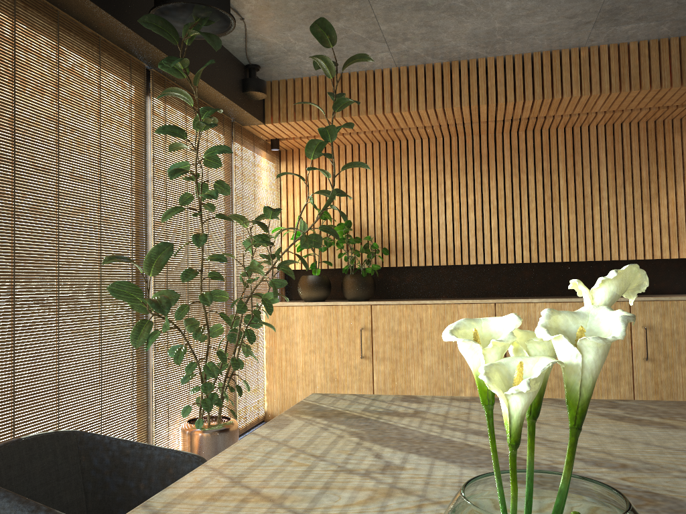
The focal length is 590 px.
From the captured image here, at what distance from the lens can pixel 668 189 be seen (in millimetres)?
6059

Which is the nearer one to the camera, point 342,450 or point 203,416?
point 342,450

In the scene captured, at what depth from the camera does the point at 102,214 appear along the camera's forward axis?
148 inches

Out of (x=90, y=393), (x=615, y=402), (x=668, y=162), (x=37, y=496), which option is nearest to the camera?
(x=37, y=496)

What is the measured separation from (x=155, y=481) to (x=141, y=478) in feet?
0.19

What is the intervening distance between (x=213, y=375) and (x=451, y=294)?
3.32m

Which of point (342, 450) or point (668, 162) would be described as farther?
point (668, 162)

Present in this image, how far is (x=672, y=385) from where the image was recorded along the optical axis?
543 cm

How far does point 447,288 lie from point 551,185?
1608 mm

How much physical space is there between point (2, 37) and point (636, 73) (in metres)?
4.77

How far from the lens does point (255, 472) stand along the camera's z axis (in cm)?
168

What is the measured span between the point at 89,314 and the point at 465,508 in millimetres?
3291

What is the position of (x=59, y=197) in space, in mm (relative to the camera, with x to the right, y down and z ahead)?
(-1607, -336, 3365)

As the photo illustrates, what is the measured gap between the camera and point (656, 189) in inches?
239

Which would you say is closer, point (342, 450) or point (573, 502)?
point (573, 502)

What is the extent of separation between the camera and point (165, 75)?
14.8ft

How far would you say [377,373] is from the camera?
6.07m

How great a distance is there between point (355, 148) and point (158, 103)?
9.35 feet

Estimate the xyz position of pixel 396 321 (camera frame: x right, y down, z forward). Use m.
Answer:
(0.54, 0.66, 6.05)

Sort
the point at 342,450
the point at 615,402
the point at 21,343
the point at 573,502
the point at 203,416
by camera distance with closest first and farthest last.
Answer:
1. the point at 573,502
2. the point at 342,450
3. the point at 615,402
4. the point at 21,343
5. the point at 203,416

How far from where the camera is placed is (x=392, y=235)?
6.70m

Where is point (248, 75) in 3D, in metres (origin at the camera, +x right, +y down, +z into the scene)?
(-0.87, -1.68, 5.50)

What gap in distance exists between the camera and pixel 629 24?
15.7 ft
